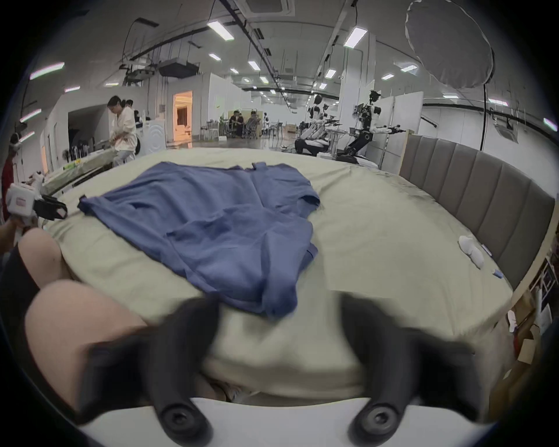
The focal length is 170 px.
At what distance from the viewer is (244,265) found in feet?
0.584

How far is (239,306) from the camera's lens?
152mm

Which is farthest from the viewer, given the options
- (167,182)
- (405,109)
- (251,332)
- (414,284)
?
(405,109)

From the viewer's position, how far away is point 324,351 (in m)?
0.120

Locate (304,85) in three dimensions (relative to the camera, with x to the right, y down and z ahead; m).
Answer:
(1.172, -6.494, 5.977)

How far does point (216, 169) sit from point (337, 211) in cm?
42.5

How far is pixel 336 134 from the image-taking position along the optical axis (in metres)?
3.512

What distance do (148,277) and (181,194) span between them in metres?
0.232

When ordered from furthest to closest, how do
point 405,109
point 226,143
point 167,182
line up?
point 226,143, point 405,109, point 167,182

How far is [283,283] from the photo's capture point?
0.150 meters

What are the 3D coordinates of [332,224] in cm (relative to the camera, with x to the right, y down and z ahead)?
(10.4, 0.1, 31.3)

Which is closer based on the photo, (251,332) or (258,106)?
(251,332)

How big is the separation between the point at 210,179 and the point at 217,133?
6.660 meters

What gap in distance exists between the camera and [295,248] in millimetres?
199

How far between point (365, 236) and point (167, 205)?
40.7cm

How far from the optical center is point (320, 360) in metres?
0.112

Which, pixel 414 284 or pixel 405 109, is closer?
pixel 414 284

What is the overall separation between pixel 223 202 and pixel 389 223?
38.7 centimetres

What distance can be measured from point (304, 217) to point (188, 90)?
861.7 cm

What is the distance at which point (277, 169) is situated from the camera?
1.791 feet

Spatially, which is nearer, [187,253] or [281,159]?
[187,253]

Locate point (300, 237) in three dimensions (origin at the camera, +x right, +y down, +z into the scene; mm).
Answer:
(29, 18, 225)

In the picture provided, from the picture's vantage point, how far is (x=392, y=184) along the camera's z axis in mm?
697
